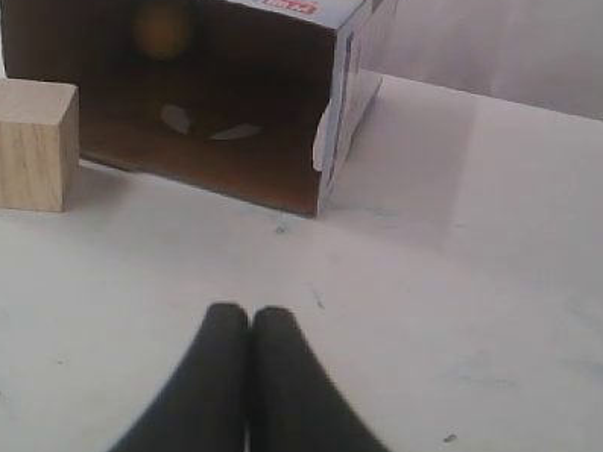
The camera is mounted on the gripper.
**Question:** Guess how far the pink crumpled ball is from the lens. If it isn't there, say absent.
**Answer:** absent

**Question:** Find the cube and give the pixel. If it isn't there, say absent.
**Answer:** column 15, row 144

**Question:** What's the distance from my viewpoint to point column 468, row 369?
**Answer:** 39.7 cm

**Question:** How far is point column 457, row 138 from where the picture was taken?
**Answer:** 62.5 cm

